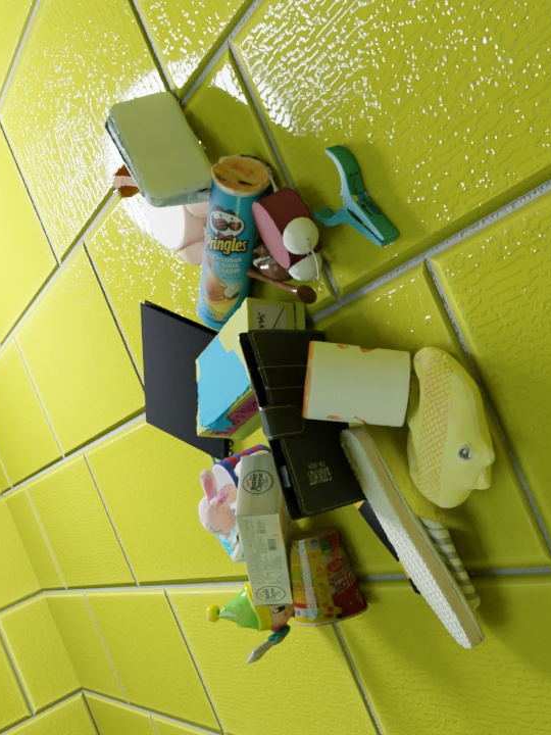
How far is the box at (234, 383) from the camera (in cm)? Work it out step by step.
Edges: (274, 300), (198, 435)
Physical size ≈ 19.9 cm
Apparent size = sqrt((274 - 198)^2 + (435 - 300)^2) = 155 px
Focal length ≈ 940 px
Distance from the camera = focal length * physical size / apparent size = 940 * 19.9 / 155 = 120.7 cm
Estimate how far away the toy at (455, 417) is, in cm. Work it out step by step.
Edges: (443, 349), (443, 509)
Physical size ≈ 16.0 cm
Apparent size = 509 - 349 = 160 px
Distance from the camera = focal length * physical size / apparent size = 940 * 16.0 / 160 = 94.0 cm
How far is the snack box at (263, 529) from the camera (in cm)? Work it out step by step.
Edges: (250, 454), (279, 607)
Physical size ≈ 21.1 cm
Apparent size = sqrt((279 - 250)^2 + (607 - 454)^2) = 156 px
Distance from the camera = focal length * physical size / apparent size = 940 * 21.1 / 156 = 127.1 cm
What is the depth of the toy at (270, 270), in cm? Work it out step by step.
Edges: (254, 249), (314, 302)
Physical size ≈ 9.5 cm
Apparent size = sqrt((314 - 254)^2 + (302 - 249)^2) = 80 px
Distance from the camera = focal length * physical size / apparent size = 940 * 9.5 / 80 = 111.6 cm
